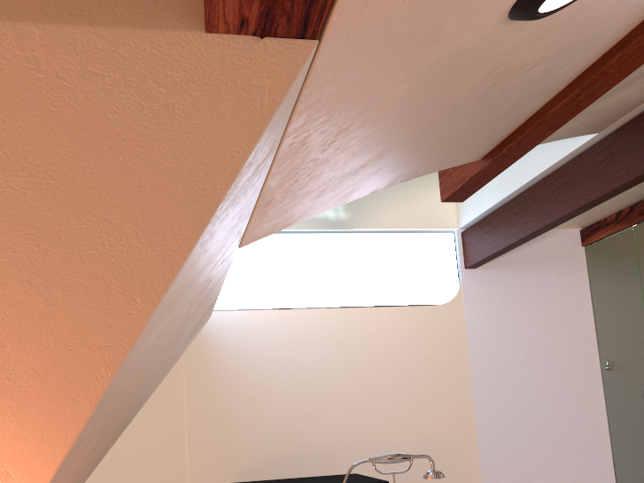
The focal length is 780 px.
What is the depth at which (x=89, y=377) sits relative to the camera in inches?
51.7

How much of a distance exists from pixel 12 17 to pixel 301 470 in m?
4.87

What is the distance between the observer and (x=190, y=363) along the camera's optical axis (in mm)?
5386

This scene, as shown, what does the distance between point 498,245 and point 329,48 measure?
15.0ft

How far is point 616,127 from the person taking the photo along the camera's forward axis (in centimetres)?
404

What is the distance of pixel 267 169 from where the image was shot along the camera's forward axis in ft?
4.32

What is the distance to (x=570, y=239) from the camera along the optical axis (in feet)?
20.4

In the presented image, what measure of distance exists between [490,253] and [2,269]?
4.68 metres

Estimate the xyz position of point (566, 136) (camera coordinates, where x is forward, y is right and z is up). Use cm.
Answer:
(362, 112, 48)

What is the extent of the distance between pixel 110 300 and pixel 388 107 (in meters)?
0.61

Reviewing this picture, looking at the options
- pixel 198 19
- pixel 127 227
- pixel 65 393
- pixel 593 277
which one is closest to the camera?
pixel 198 19

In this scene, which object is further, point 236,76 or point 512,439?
point 512,439

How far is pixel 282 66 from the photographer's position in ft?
3.03

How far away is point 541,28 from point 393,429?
436 centimetres

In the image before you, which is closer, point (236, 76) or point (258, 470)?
point (236, 76)

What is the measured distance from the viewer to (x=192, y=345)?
5.42 meters

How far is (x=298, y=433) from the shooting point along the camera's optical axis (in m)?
5.41

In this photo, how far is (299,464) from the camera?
5.36m

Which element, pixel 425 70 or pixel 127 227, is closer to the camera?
pixel 127 227

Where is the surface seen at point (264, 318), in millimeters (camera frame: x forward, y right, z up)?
(5567, -409, -549)

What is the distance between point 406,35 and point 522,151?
1.83m

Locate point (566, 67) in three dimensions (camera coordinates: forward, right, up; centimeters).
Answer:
(211, 65, 46)

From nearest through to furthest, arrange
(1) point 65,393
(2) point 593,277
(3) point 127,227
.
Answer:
(3) point 127,227, (1) point 65,393, (2) point 593,277
